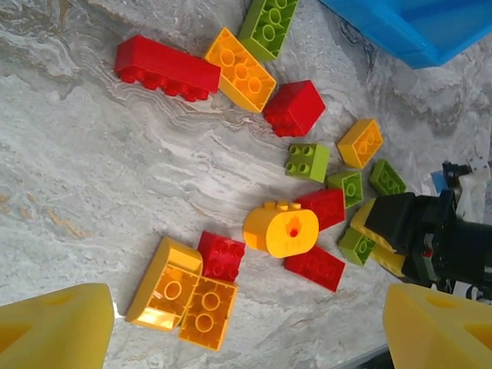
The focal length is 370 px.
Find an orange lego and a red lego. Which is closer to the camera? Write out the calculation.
Orange lego: pixel (245, 81), depth ≈ 28.9 cm
Red lego: pixel (147, 61), depth ≈ 22.6 cm
Depths: 22.6 < 28.9
Answer: red lego
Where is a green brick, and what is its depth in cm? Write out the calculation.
Location: (263, 31)
Endpoints: (249, 9), (289, 25)
Span in pixels = sqrt((289 - 249)^2 + (25 - 9)^2) = 43 px
Physical span ≈ 3.7 cm
Distance from the camera = focal length * physical span / span in pixels = 370 * 3.7 / 43 = 31.8 cm
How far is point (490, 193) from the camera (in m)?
0.72
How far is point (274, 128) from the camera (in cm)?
33.3
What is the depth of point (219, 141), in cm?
30.0
